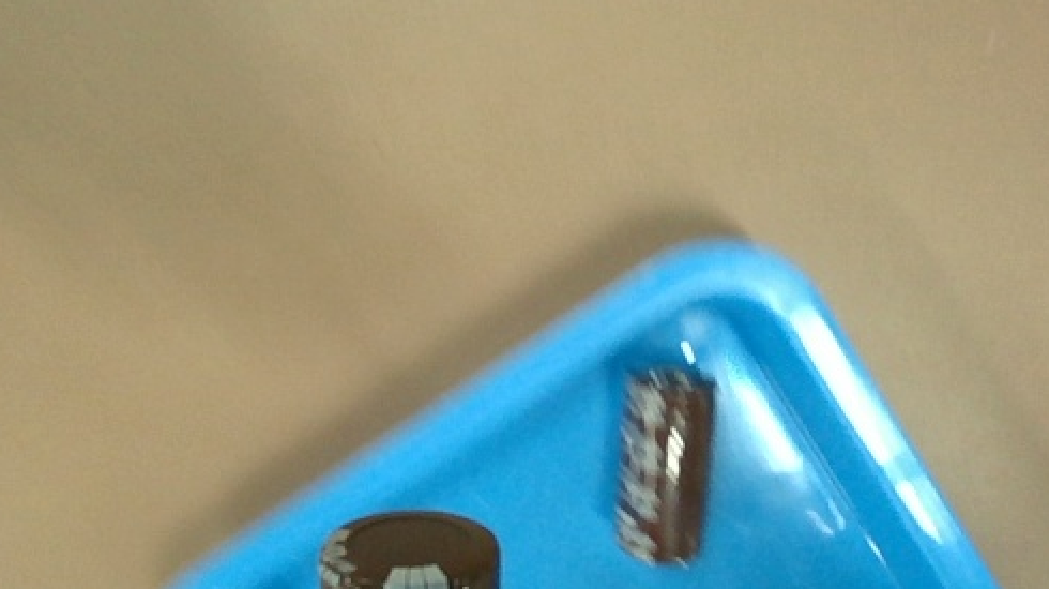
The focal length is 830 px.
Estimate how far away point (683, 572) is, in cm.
30.6
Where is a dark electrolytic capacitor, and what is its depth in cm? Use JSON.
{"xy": [409, 577], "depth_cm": 12.1}
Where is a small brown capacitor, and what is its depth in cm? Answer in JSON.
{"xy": [666, 416], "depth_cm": 26.2}
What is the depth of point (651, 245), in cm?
27.8
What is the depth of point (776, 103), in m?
0.262
